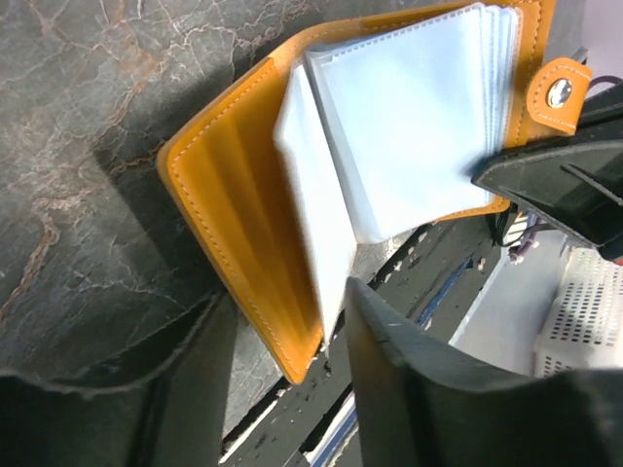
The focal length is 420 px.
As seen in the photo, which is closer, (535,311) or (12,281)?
(12,281)

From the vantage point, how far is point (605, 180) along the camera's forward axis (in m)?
0.185

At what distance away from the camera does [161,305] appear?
0.131 m

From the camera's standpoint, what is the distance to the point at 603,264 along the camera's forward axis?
2.482 ft

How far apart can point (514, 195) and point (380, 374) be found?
0.128m

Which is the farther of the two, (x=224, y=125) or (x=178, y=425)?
(x=224, y=125)

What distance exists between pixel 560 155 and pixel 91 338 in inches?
7.08

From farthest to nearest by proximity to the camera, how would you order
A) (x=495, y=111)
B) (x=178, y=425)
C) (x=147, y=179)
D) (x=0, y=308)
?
(x=495, y=111) → (x=147, y=179) → (x=0, y=308) → (x=178, y=425)

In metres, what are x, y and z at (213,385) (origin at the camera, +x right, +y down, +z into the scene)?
(-0.025, 0.039, 0.106)

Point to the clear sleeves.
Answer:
(412, 117)

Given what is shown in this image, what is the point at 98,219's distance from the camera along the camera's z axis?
11.1 cm

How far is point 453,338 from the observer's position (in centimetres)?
35.1

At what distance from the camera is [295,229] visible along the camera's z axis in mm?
152

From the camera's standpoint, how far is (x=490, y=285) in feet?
1.337

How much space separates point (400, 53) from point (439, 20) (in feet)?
0.050

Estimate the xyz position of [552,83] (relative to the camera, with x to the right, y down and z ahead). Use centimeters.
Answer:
(8.3, -5.2, 14.7)

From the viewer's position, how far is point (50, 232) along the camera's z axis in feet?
0.334

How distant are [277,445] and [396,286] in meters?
0.115
